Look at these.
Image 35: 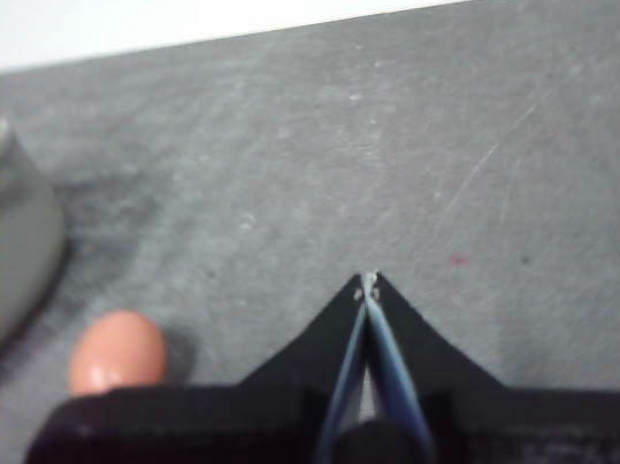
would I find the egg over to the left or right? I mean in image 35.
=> left
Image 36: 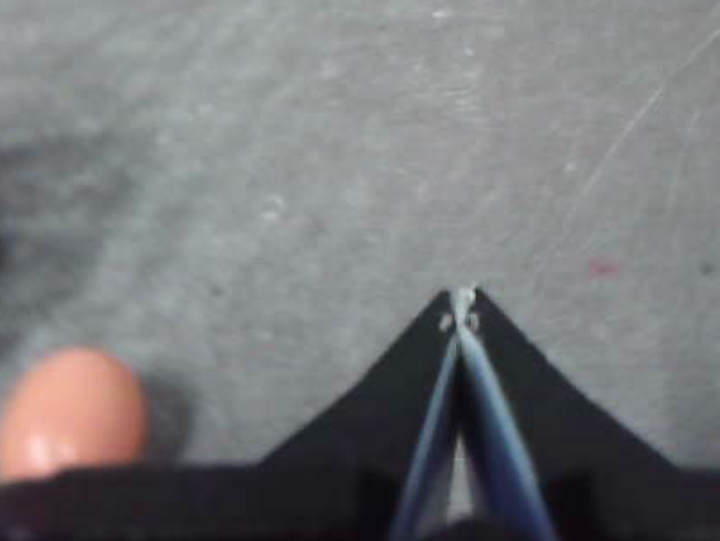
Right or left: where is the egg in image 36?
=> left
